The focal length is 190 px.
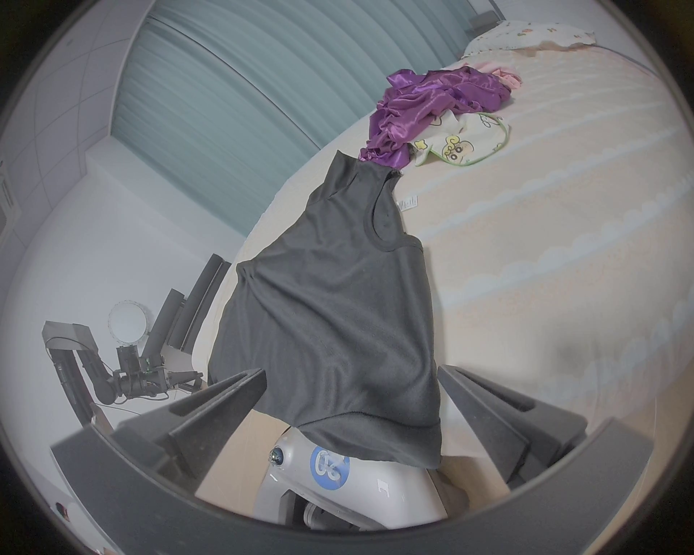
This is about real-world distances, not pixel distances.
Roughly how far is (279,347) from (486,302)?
0.229 meters

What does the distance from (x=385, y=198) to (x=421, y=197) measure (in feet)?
0.162

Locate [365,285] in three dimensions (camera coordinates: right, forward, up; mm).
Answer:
(18, 181, -8)

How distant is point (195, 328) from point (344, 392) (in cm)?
225.9

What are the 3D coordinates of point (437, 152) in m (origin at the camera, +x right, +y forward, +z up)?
(0.119, 0.204, 0.165)

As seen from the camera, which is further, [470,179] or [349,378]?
[470,179]

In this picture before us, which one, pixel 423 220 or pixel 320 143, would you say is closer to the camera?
pixel 423 220

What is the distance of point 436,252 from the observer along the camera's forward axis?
6.15 inches

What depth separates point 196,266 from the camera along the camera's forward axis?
1.884m

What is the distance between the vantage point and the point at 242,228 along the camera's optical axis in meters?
2.324

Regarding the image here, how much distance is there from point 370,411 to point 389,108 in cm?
38.2

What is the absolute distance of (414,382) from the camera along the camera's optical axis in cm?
10.8

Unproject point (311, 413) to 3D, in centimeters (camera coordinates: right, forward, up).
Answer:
(-3.2, 14.7, -12.5)

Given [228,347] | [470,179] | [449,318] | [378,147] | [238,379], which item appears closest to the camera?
[238,379]

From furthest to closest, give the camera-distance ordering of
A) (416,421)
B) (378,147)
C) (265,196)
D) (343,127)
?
(265,196) > (343,127) > (378,147) > (416,421)

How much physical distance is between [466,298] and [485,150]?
0.643 feet

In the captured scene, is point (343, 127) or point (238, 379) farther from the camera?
point (343, 127)

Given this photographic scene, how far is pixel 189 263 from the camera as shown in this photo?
182.5 cm

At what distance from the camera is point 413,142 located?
8.59 inches

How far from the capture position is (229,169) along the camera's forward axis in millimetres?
1608

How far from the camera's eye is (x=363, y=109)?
3.691 feet

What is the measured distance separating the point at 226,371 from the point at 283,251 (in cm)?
28.2

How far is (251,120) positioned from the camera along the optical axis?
1.216 m
